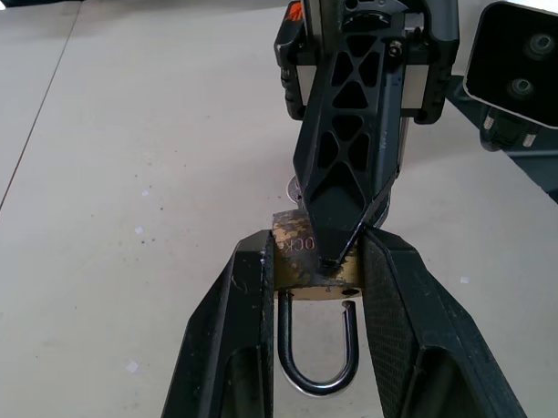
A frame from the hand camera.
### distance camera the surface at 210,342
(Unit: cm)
The surface at 210,342 appears at a camera distance of 6 centimetres.

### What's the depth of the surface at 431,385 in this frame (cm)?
The camera is separated from the surface at 431,385 by 6 centimetres.

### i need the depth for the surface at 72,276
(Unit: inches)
The surface at 72,276 sits 8 inches from the camera.

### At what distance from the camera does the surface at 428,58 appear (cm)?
Relative to the camera, the surface at 428,58 sits at a depth of 12 centimetres.

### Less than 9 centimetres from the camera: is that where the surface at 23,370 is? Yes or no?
No

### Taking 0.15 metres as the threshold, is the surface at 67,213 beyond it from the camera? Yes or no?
Yes

